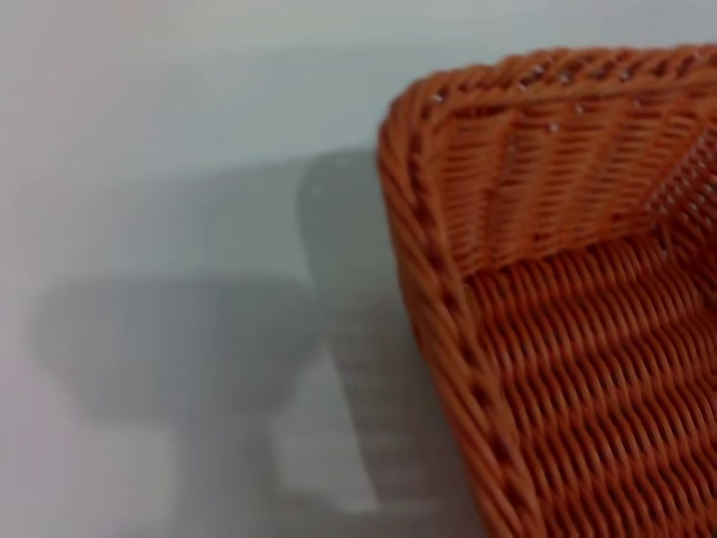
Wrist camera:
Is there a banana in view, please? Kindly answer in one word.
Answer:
No
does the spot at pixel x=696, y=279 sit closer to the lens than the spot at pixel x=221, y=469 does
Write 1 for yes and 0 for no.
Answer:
0
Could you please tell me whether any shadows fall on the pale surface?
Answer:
Yes, there are shadows
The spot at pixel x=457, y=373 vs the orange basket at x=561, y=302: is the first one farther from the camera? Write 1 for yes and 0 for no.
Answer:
0
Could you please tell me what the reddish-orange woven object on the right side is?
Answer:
A wicker-style basket
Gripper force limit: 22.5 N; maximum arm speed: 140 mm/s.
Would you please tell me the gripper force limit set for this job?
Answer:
22.5 N
